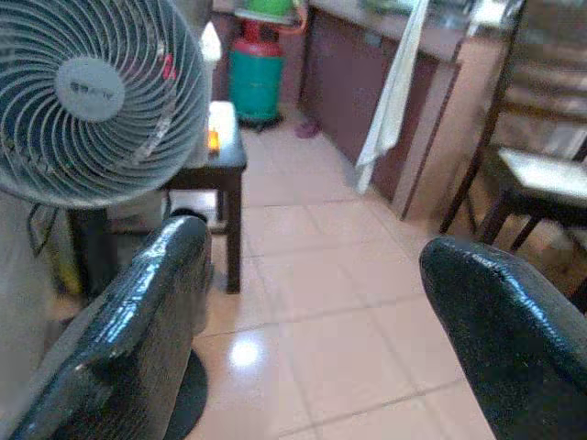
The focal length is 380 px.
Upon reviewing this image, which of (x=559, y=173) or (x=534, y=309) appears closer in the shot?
(x=534, y=309)

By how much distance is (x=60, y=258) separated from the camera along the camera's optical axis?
0.90 meters

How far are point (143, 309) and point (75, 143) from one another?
375 mm

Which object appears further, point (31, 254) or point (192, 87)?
point (31, 254)

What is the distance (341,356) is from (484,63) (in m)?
1.00

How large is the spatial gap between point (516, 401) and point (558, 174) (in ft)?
3.95

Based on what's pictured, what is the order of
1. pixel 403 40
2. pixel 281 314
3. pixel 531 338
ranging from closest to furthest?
pixel 531 338
pixel 281 314
pixel 403 40

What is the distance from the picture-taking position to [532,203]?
929 millimetres

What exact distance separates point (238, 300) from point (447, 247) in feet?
3.31

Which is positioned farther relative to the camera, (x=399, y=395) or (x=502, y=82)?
(x=502, y=82)

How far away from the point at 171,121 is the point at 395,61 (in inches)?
45.13

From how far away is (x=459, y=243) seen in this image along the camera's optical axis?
88 millimetres

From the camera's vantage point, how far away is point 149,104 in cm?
39.7

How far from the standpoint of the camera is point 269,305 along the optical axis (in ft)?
3.46

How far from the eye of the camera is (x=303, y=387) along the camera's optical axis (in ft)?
2.88

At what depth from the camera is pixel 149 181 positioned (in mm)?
419

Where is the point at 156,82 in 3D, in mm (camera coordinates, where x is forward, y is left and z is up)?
(393, 151, 146)

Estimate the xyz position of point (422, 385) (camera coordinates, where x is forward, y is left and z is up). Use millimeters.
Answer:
(916, -305, -408)

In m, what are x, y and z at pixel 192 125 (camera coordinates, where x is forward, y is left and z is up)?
(0.432, 0.123, 0.110)

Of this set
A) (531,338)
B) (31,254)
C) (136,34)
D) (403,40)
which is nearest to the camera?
(531,338)

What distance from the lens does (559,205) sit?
922mm

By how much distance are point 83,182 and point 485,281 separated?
0.41 meters

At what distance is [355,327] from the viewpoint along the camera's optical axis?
3.373 ft
